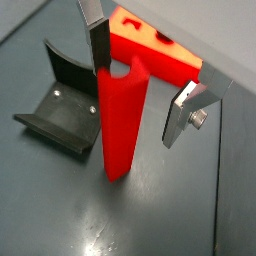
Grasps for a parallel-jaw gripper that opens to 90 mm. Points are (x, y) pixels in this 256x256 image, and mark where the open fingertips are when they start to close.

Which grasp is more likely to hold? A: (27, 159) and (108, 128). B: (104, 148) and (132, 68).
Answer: B

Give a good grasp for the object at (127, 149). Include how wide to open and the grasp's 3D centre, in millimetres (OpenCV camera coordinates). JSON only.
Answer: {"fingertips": [[86, 115], [155, 96]], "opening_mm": 70, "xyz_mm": [-2, -16, 151]}

